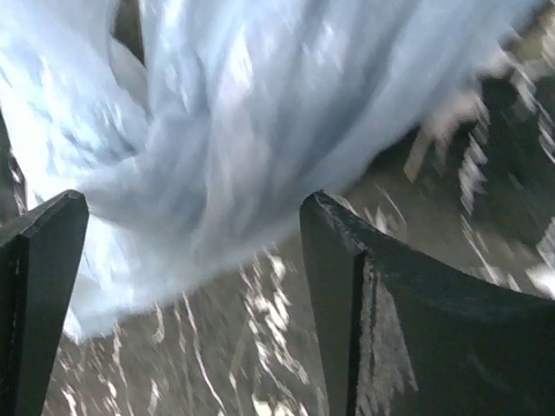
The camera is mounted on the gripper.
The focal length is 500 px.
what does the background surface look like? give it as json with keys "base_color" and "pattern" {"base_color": "dark grey", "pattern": "irregular pale streaks, a bit like marble"}
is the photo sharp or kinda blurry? it's pretty blurry, with smeared highlights that look like motion blur.
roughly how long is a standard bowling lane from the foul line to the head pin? it's about 60 feet, or a bit over 18 meters.
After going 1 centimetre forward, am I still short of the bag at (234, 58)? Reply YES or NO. YES
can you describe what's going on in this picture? a pale, bluish-white crumpled item that looks like a thin plastic bag fills much of the upper part of the view. two dark gripper fingers show at the lower left and lower right, and behind everything is a dark surface with pale streaks.
